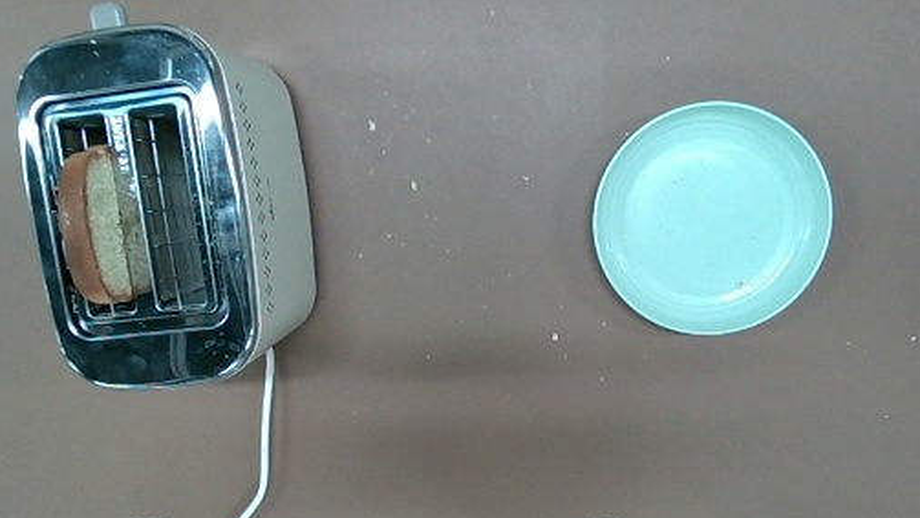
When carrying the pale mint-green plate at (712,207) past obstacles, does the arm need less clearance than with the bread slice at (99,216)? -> No.
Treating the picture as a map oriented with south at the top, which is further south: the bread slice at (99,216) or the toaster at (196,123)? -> The toaster.
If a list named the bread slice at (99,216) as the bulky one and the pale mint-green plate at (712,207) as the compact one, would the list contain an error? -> Yes.
